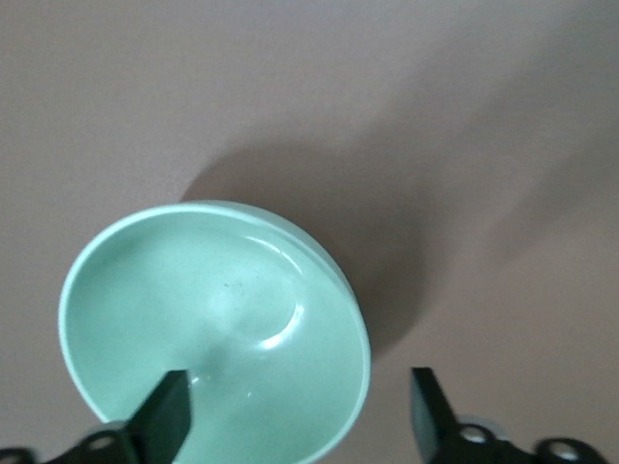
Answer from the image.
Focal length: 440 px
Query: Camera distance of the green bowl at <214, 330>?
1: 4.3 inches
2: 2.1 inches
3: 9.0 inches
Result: 3
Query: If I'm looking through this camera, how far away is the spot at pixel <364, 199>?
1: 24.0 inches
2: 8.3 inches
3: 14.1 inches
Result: 2
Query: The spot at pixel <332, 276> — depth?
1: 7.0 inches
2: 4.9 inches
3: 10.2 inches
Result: 1
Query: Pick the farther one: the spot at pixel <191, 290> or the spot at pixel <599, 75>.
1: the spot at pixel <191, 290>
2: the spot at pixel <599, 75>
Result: 1
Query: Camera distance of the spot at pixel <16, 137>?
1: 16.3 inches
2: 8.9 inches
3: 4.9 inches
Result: 2
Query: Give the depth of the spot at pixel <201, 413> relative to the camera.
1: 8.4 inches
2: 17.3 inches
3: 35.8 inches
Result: 1
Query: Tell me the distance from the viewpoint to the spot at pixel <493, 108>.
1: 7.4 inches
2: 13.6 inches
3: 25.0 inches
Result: 1
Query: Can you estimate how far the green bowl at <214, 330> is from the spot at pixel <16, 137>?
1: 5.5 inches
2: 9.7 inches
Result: 1
